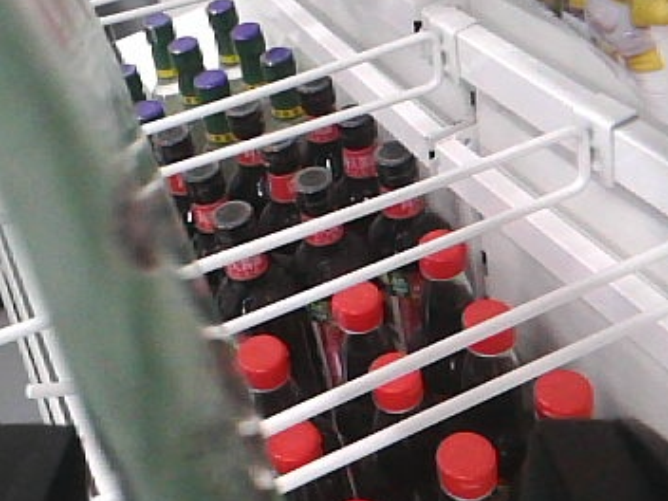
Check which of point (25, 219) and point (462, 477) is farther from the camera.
The more distant is point (462, 477).
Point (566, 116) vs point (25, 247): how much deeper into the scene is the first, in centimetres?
About 38.9 centimeters further away.
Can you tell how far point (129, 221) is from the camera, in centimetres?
It's 9.0 centimeters away.
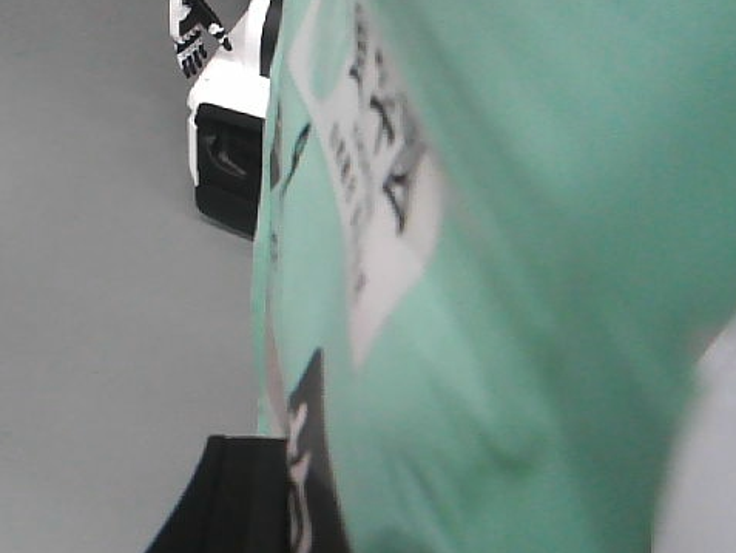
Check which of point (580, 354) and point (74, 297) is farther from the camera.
The more distant is point (74, 297).
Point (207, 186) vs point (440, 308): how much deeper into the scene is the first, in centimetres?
About 138.4 centimeters further away.
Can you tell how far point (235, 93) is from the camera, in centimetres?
It's 138.8 centimeters away.
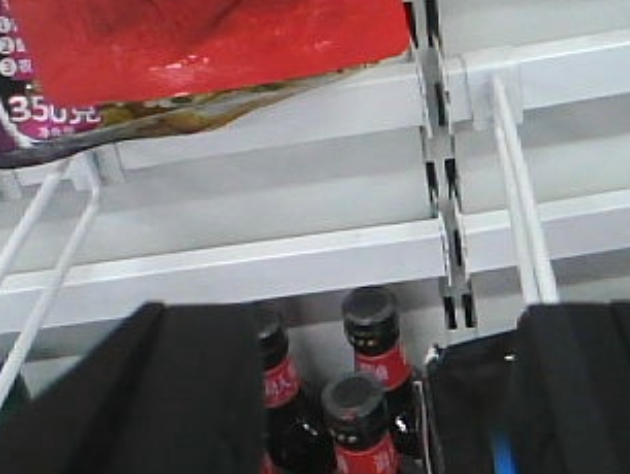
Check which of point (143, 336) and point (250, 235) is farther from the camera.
The more distant is point (250, 235).
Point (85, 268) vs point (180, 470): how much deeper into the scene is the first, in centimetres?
About 48.1 centimeters further away.
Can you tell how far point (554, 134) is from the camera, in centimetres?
It's 53.2 centimeters away.
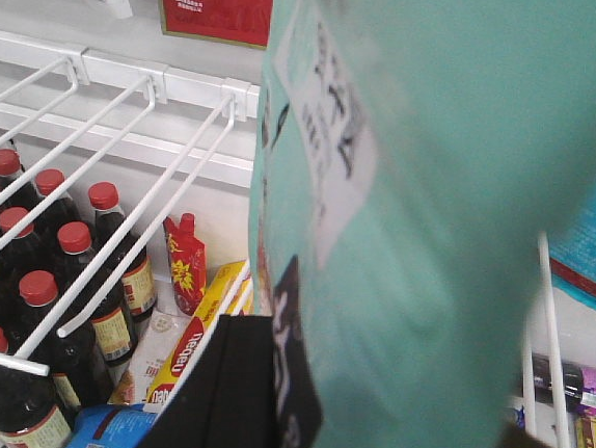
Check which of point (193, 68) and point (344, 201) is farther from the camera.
The more distant is point (193, 68).
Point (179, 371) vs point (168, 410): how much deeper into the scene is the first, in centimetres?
About 51.3 centimeters further away.
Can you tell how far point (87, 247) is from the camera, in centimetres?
It's 55.0 centimeters away.
